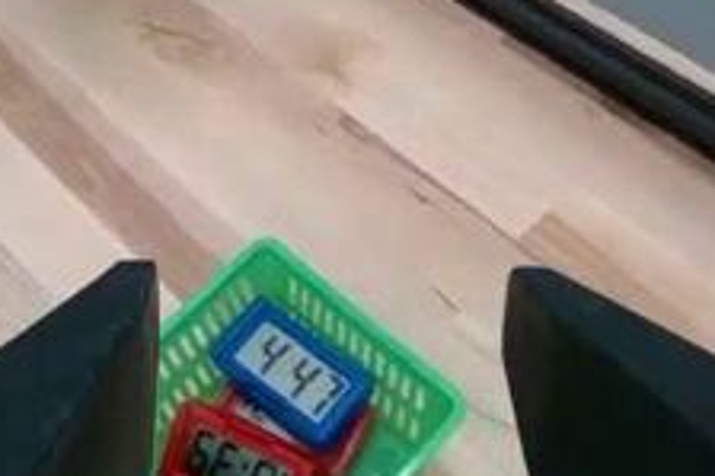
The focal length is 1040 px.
[request] Would a 0.73 inches slot accommodate the blue clock widthwise? Answer yes or no.
[reply] No
[request] How far away does the blue clock sit from the point where this was shot? (in inches)
[reply] About 17.0 inches
[request] How long is the blue clock please? (in inches)
[reply] About 2.5 inches
